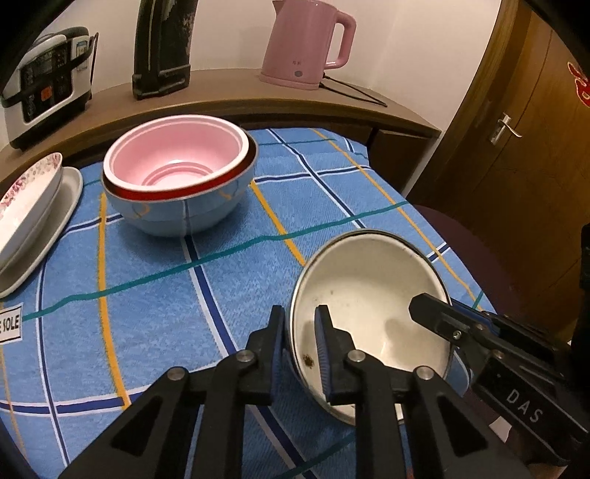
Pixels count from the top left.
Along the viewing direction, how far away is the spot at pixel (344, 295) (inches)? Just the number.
5.4
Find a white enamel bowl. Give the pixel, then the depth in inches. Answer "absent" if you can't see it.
(372, 295), 5.6 inches
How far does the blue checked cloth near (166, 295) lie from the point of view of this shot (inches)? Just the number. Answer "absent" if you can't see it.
5.4
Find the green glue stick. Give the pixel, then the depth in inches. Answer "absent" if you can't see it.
absent
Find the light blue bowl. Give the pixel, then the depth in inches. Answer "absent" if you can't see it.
(181, 214), 4.8 inches
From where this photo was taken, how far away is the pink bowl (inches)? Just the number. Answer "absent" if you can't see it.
7.3
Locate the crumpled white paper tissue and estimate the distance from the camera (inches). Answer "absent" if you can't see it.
absent
